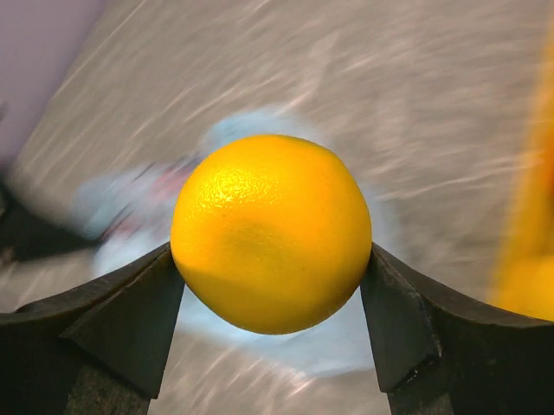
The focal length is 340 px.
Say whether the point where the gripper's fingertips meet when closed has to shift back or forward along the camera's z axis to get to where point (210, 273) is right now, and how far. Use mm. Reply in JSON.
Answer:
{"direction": "back", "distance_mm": 40}

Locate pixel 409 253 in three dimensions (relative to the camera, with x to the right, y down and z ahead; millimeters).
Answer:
(132, 50, 355)

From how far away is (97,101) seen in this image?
57.2 cm

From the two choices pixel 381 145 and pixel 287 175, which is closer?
pixel 287 175

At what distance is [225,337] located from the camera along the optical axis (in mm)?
391

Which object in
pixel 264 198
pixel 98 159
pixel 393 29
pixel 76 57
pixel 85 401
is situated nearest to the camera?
pixel 85 401

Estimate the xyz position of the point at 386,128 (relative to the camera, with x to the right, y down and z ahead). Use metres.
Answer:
(0.121, -0.091, 0.401)

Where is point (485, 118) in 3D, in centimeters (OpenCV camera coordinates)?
(22.0, -9.5, 36.9)

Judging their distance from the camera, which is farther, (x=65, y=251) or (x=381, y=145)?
(x=381, y=145)

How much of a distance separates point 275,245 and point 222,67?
1.527ft

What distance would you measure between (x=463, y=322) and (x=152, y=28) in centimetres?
66.4

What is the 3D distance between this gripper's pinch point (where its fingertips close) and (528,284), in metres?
0.223

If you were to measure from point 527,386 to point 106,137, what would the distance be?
23.70 inches

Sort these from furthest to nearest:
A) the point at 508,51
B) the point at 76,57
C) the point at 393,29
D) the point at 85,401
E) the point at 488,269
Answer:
the point at 76,57
the point at 393,29
the point at 508,51
the point at 488,269
the point at 85,401

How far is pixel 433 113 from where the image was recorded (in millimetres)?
388

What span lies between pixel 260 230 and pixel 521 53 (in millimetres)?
425

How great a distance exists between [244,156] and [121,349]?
0.066 metres

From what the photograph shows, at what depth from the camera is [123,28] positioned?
606 millimetres

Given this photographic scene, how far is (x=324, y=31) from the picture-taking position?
467 millimetres

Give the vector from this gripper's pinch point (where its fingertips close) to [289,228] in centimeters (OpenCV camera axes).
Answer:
(0.7, -1.1, -4.5)

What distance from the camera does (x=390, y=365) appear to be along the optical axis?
0.101 meters

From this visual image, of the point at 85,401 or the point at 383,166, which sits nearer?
the point at 85,401

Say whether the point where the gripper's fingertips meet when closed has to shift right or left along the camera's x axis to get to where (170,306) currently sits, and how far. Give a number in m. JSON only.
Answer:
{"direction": "left", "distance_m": 0.037}

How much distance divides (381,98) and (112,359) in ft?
1.323

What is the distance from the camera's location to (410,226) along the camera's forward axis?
36.2 cm

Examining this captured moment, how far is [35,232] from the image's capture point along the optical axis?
12.50 inches

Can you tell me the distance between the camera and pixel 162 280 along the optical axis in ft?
0.386
